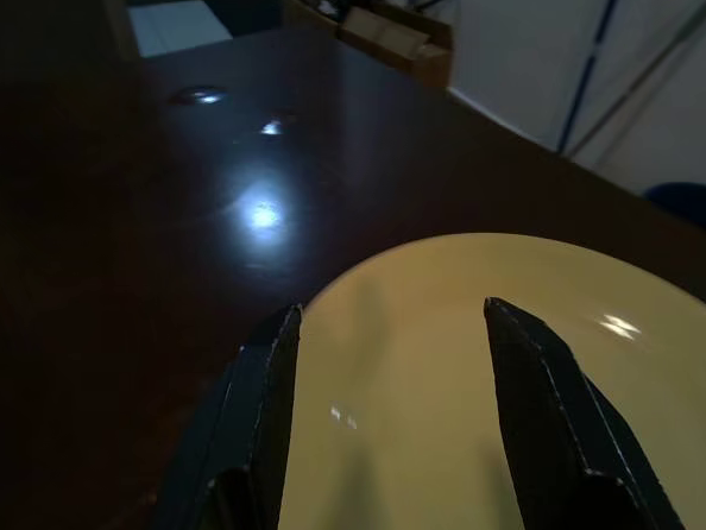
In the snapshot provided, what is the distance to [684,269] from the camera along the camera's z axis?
9.60 inches

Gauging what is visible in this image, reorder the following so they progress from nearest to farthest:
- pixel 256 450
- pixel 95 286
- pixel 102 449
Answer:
pixel 256 450 → pixel 102 449 → pixel 95 286

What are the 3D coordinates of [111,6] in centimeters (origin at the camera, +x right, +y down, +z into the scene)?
(-57.6, -61.6, 114.3)

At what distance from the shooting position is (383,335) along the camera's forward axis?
0.19 m

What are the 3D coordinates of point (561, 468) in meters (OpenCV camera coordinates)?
(0.031, 0.030, 0.072)

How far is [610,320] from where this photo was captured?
0.21m

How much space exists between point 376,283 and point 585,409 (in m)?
0.13

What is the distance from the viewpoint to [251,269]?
23.7 centimetres

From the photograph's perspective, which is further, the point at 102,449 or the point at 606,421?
the point at 102,449

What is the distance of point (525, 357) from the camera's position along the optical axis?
8.9 cm

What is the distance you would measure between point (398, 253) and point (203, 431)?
0.14m

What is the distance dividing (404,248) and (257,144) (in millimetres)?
163

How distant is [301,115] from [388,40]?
3.698 ft

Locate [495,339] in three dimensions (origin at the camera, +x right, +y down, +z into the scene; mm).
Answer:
(31, 16, 106)

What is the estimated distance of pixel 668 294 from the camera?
0.651ft

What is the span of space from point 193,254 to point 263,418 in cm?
18.6

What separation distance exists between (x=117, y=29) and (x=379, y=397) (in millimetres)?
1328

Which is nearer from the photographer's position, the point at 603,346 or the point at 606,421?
the point at 606,421

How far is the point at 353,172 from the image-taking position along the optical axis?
306 millimetres

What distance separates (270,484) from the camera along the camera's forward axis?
77 millimetres

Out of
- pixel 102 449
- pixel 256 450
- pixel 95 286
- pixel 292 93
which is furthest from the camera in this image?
pixel 292 93

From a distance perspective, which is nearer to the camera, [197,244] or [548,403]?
[548,403]

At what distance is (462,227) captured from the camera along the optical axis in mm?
266
